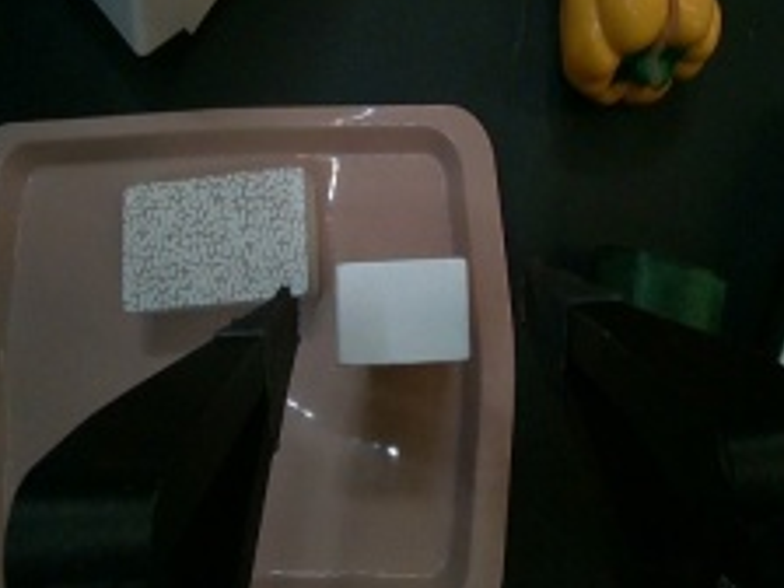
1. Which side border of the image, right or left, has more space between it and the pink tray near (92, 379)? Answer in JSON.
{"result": "right"}
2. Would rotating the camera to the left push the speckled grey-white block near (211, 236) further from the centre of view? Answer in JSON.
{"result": "no"}
